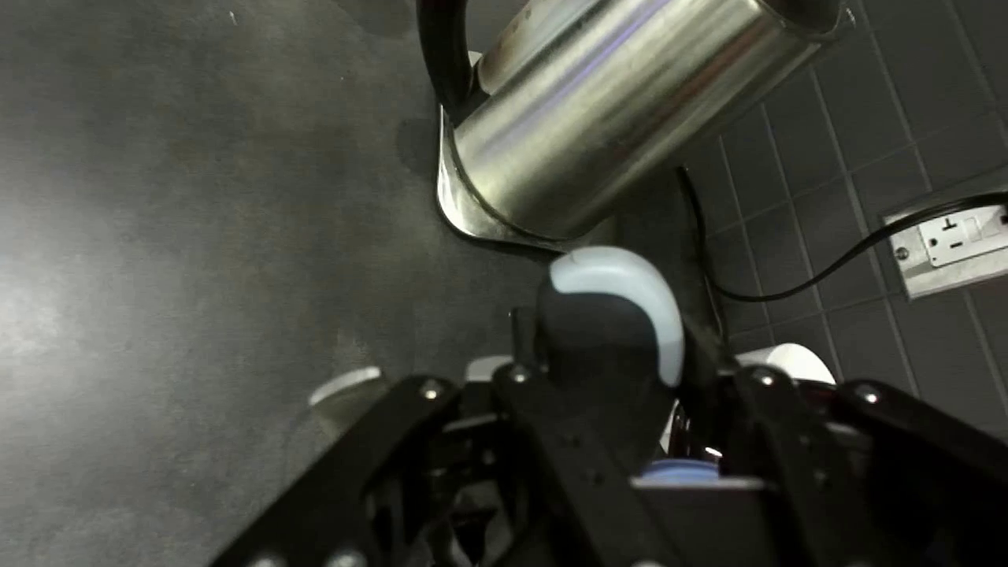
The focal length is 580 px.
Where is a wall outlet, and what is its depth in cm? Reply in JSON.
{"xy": [964, 235], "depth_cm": 36.1}
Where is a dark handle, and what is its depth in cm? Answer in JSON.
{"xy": [439, 53], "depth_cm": 35.1}
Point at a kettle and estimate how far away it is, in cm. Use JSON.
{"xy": [607, 75], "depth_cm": 31.4}
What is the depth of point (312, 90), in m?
0.403
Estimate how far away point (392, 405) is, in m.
0.112
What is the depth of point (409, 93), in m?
0.447
